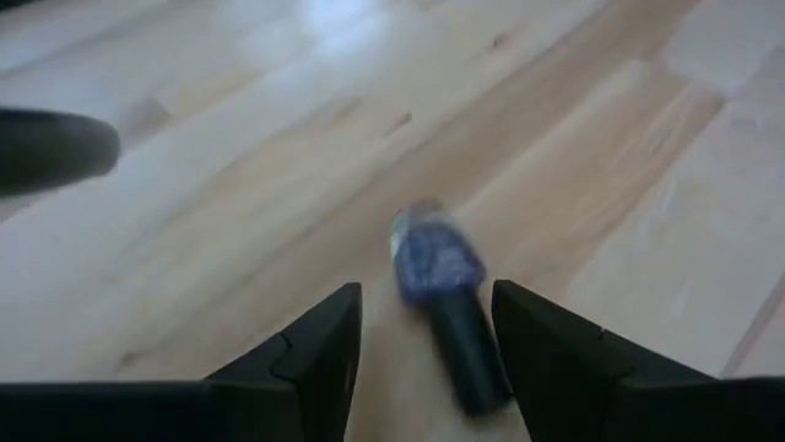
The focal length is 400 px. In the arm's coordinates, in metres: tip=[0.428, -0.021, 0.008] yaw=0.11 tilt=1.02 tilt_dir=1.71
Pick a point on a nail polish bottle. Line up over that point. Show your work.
Nail polish bottle: at (444, 285)
Going straight down, the gripper lands at: (431, 317)
Gap right in the image ≈ 0.005 m
Gap up in the image ≈ 0.009 m
Image right, in the arm's axes = (cos(yaw), sin(yaw)) = (cos(0.11), sin(0.11)) = (0.994, 0.110)
Image up, in the arm's axes = (-sin(yaw), cos(yaw)) = (-0.110, 0.994)
Move = gap right · image right + gap up · image up = 0.005 · (0.994, 0.110) + 0.009 · (-0.110, 0.994) = (0.004, 0.009) m
Target = tip + move = (0.428, -0.021) + (0.004, 0.009) = (0.432, -0.012) m
Distance to move = √(0.004² + 0.009²) = 0.010 m
Lined up to begin with (within 0.02 m)? 0.010 < 0.02, so yes
